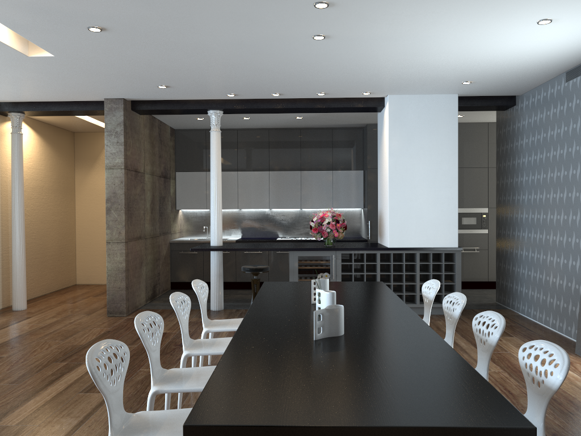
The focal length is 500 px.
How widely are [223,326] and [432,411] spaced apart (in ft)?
9.29

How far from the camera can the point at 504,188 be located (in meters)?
7.45

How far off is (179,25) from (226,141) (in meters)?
5.36

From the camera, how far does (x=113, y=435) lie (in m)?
2.28

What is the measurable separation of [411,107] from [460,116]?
2021 millimetres

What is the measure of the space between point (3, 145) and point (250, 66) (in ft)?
14.7

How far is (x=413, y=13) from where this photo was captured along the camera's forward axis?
13.0 feet

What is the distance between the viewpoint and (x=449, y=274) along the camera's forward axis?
7.15 metres

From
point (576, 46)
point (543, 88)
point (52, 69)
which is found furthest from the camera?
point (543, 88)

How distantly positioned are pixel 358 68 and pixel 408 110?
1.54 metres

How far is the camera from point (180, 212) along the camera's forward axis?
9.96 meters

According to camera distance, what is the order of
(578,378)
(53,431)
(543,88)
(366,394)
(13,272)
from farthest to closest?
1. (13,272)
2. (543,88)
3. (578,378)
4. (53,431)
5. (366,394)

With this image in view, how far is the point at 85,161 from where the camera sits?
987 centimetres

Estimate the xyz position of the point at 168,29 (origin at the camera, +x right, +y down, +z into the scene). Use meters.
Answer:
(-1.03, -1.60, 4.28)

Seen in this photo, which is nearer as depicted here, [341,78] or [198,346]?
[198,346]

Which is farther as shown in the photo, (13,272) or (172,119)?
(172,119)

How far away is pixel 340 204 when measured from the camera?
31.2 feet

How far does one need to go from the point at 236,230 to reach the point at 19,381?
231 inches

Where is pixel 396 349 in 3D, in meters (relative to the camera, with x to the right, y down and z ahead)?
(0.55, 0.69, 2.63)

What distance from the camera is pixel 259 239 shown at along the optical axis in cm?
922

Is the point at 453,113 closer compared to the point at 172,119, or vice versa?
the point at 453,113

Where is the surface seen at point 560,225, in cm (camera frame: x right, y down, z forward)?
(312, 8, 580)

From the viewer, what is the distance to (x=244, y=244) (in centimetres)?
763
